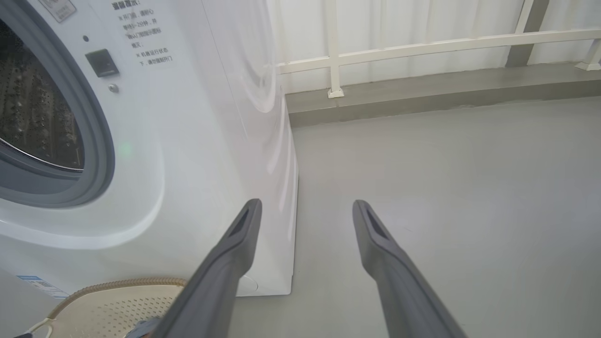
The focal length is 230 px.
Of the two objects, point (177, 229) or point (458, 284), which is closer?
point (177, 229)

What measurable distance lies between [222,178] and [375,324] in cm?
35.8

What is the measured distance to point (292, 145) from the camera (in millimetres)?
671

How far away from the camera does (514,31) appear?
2.846ft

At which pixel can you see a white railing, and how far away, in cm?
(423, 46), 86.3 cm

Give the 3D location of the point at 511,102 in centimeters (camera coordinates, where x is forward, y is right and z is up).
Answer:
(86.5, 81.7, 25.7)

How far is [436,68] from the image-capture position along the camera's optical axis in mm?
1027

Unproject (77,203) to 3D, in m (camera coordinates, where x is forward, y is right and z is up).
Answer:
(0.314, -0.314, -0.049)

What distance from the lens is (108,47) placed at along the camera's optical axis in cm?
18.7

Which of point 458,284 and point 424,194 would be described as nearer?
point 458,284

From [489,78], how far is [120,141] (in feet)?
4.08

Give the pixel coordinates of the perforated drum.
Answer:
(33, 107)

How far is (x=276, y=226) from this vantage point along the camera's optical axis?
38.7 cm

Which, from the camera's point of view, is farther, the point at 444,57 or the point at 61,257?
the point at 444,57

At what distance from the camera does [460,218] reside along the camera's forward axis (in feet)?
1.71

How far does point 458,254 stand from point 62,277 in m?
0.78

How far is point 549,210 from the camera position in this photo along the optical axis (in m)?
0.50

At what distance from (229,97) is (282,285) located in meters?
0.33

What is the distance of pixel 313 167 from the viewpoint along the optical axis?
76.3cm
